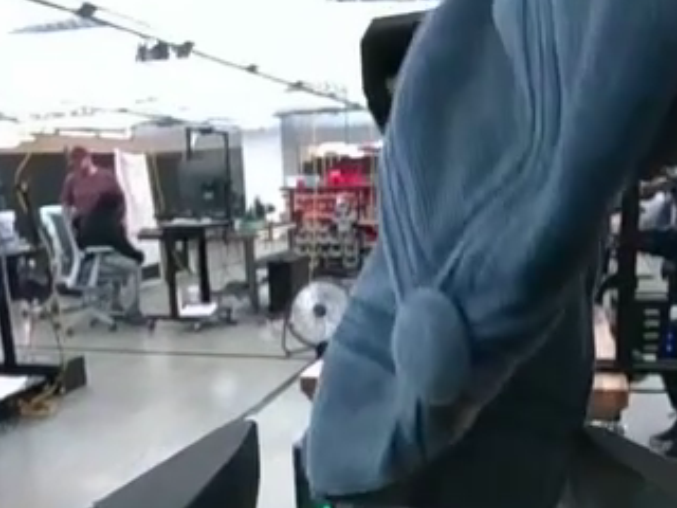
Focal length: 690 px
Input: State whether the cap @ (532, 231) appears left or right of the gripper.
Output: right
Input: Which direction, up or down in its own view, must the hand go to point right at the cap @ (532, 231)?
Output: up
